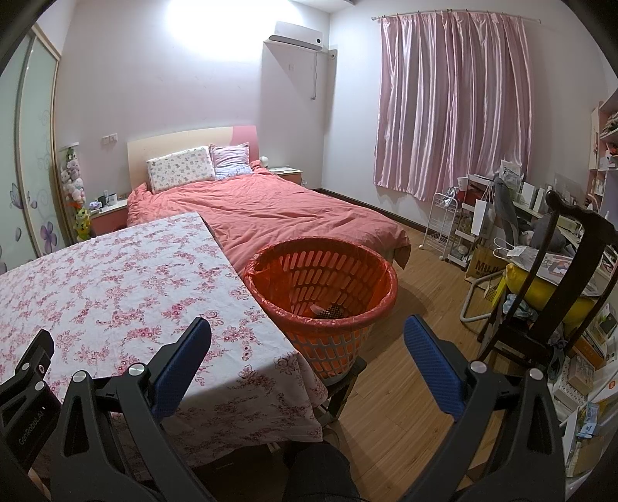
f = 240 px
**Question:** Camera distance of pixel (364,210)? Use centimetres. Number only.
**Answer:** 146

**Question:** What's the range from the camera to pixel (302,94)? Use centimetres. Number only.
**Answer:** 266

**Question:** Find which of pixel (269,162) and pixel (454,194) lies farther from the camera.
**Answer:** pixel (269,162)

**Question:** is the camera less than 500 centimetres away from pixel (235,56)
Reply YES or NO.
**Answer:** YES.

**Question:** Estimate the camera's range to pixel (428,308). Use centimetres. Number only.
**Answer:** 136

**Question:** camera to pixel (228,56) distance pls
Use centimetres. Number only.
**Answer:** 188

